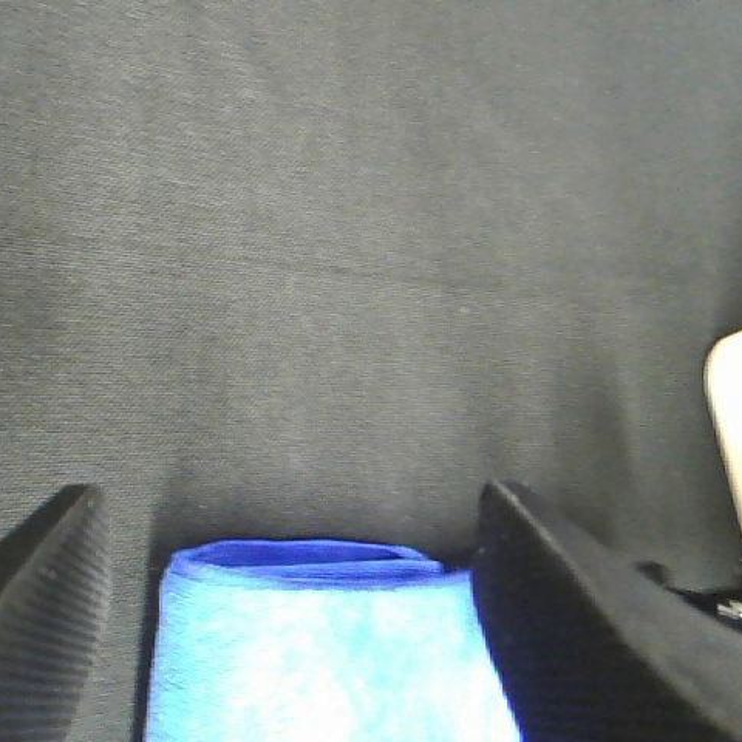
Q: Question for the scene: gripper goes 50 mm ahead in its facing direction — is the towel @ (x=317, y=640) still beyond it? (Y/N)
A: Y
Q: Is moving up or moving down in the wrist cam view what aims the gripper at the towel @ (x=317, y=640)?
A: down
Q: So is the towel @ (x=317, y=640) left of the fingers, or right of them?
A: right
